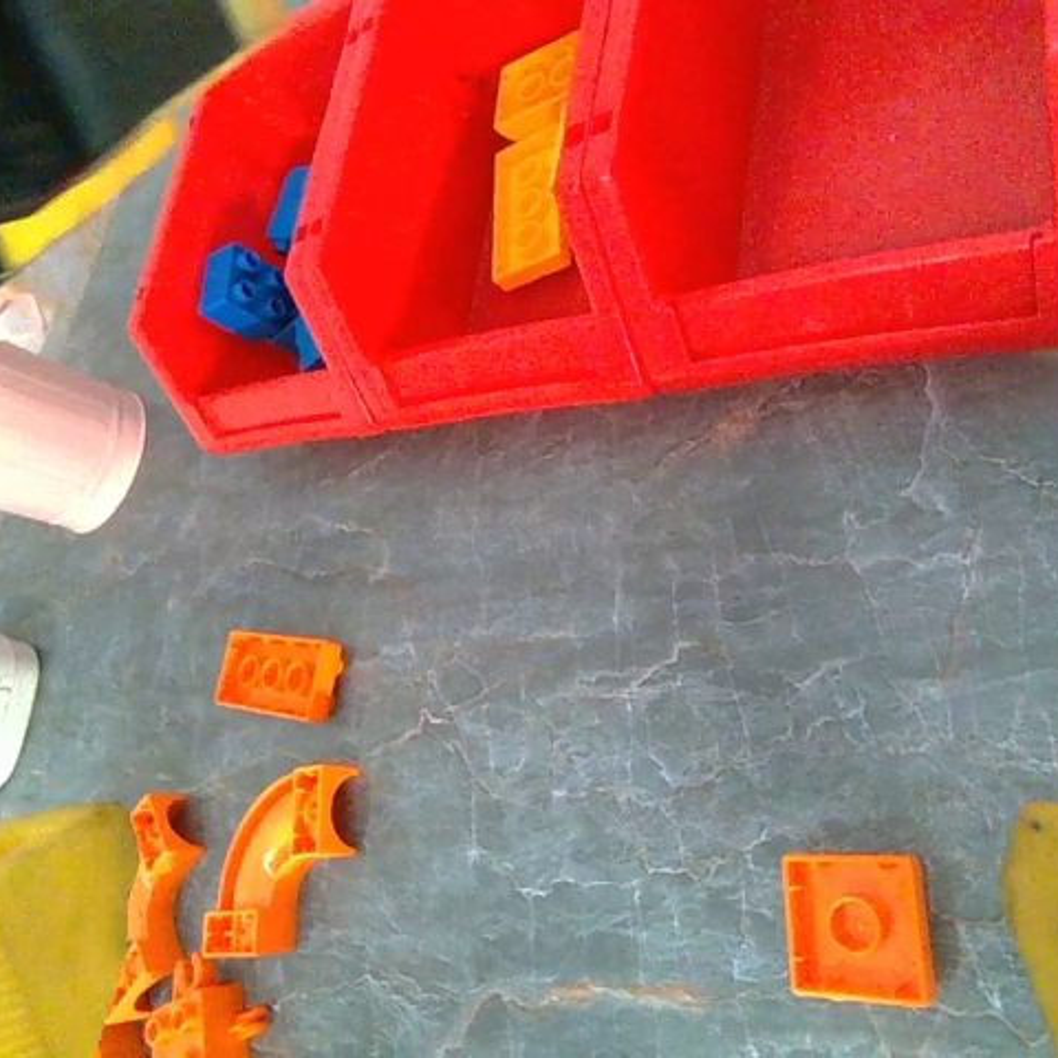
gripper aperture needed for the flat square orange plate? Answer in a sentence.
=> The physical width of the flat square orange plate comes out to 33 mm.
What distance is the flat square orange plate from the camera at? Answer in a sentence.
=> From the viewpoint of this photo, the flat square orange plate is 206 mm away.
